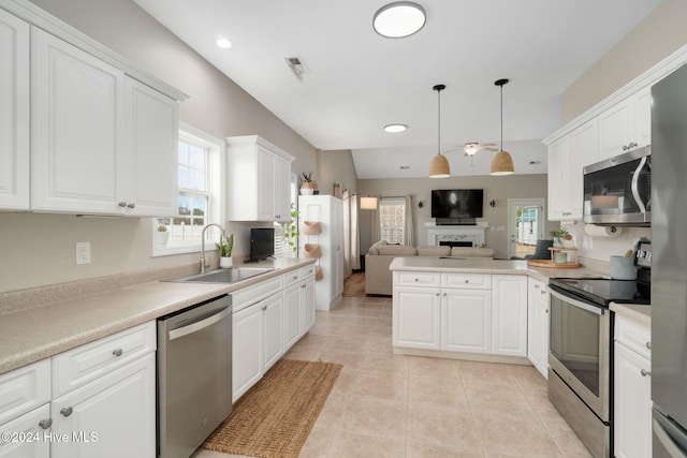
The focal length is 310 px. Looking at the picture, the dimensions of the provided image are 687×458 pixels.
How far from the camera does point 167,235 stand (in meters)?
2.31

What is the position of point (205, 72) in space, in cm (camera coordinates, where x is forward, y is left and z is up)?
(278, 124, 140)

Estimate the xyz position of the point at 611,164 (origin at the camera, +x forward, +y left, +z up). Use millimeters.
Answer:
(2035, -1754, 422)

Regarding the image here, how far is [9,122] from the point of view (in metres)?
1.19

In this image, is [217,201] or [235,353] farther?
[217,201]

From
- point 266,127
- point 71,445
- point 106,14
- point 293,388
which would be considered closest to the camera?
point 71,445

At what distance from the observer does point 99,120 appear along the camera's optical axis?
5.09 feet

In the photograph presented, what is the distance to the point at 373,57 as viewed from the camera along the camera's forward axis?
2729 millimetres

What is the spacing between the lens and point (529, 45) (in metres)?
2.53

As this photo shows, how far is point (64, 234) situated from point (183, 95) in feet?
3.63

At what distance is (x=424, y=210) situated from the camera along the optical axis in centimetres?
987

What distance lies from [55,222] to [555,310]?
10.4 feet

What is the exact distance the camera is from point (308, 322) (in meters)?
3.64

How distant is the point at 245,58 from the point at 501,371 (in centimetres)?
368

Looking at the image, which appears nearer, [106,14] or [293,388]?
[106,14]

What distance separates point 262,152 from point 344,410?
2.45m

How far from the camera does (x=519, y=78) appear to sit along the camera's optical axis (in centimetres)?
312

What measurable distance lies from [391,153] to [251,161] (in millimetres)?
6328

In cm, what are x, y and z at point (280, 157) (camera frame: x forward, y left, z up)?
(362, 73, 84)

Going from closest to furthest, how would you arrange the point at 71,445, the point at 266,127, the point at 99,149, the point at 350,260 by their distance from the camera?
the point at 71,445 < the point at 99,149 < the point at 266,127 < the point at 350,260

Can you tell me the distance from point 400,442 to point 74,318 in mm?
1860

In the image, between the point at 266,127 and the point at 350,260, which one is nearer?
the point at 266,127

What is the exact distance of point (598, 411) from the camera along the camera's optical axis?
67.2 inches
